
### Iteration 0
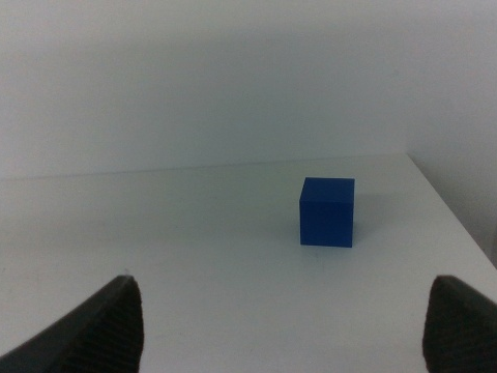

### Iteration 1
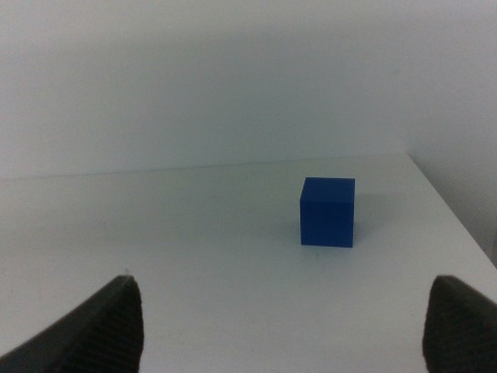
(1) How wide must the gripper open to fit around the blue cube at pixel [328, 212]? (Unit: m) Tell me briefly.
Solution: roughly 0.050 m
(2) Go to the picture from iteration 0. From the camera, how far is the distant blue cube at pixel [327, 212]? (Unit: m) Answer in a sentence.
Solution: It's 0.441 m away.
